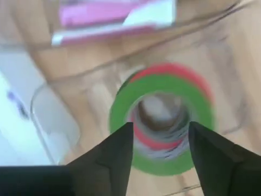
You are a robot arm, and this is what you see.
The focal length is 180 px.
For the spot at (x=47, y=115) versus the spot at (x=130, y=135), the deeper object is the spot at (x=47, y=115).
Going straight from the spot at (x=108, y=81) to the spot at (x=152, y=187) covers 8 inches.
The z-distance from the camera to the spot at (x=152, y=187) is 12 inches.
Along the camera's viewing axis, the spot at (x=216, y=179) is 3 inches out.
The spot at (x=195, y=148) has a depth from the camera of 4 inches.
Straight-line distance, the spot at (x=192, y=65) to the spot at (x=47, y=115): 9 inches.
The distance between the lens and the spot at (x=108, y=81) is 11 inches.
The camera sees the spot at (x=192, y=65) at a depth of 10 inches.
